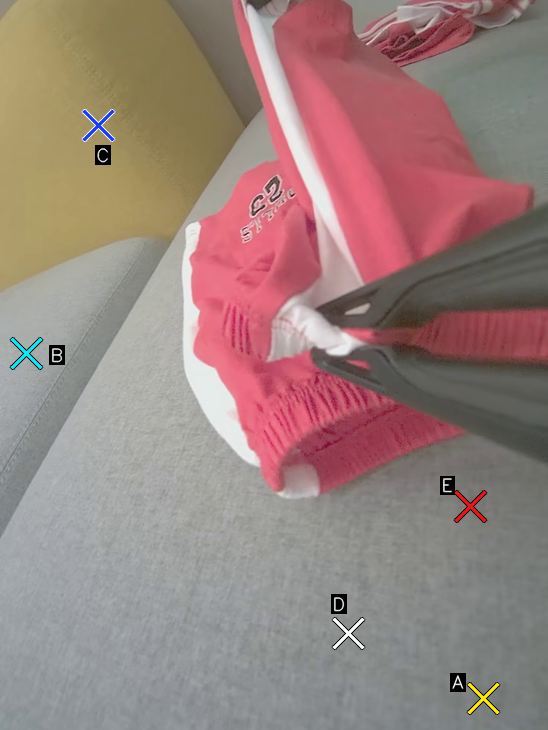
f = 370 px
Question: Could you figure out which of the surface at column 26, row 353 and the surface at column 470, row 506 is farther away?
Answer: The surface at column 26, row 353

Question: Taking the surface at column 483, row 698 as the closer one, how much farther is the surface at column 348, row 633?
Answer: 23 mm

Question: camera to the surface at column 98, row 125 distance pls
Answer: 533 mm

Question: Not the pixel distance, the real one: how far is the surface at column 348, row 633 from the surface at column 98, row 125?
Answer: 670 mm

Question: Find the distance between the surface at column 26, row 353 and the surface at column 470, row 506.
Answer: 552 mm

